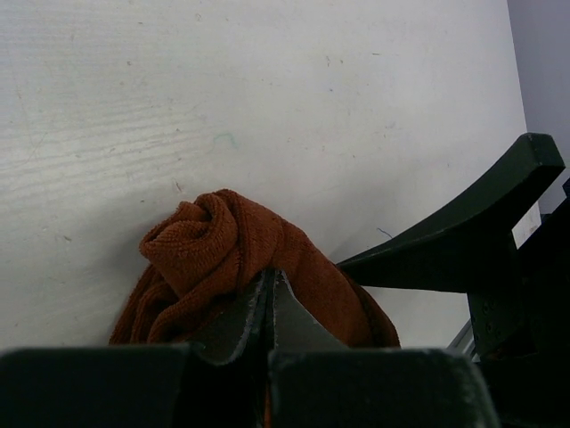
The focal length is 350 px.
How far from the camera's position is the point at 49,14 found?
132 mm

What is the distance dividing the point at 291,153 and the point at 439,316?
21.9 cm

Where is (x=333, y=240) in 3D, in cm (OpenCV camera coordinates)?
(2.8, 1.5, 23.0)

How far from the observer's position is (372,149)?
26.6 centimetres

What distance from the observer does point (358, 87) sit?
0.849 feet

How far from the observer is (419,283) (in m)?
0.19

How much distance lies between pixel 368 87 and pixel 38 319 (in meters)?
0.25

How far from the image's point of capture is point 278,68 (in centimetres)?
20.8

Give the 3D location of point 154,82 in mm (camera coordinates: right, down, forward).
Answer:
(-62, -61, 157)

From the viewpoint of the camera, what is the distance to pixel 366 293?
18.0 cm

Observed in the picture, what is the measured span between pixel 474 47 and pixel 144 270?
0.46 meters

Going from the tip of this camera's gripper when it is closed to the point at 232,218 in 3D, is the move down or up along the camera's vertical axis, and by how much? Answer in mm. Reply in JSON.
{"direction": "up", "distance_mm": 24}

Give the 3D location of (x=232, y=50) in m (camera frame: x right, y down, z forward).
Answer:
(-0.032, -0.090, 0.186)

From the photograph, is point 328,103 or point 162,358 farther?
point 328,103

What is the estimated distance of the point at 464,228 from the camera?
0.503 feet

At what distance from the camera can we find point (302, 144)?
0.710ft

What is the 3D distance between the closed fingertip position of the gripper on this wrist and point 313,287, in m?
0.02

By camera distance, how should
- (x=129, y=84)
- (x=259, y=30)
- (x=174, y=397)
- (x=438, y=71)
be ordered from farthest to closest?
(x=438, y=71) → (x=259, y=30) → (x=129, y=84) → (x=174, y=397)

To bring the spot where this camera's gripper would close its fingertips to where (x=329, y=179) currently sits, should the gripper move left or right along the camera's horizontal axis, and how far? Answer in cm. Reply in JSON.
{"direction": "right", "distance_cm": 3.4}

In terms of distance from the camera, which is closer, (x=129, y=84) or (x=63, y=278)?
(x=63, y=278)

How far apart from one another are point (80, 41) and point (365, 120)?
0.19 metres

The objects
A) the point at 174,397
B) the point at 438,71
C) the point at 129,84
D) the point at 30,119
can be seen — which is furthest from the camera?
the point at 438,71

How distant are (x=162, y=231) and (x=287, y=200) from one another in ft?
0.29

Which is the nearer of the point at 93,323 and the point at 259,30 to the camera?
the point at 93,323

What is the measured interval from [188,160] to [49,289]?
78mm

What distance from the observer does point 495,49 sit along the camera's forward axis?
0.47 meters

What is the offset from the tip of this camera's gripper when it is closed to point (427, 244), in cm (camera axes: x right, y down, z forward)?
(7.4, -1.1, 1.7)
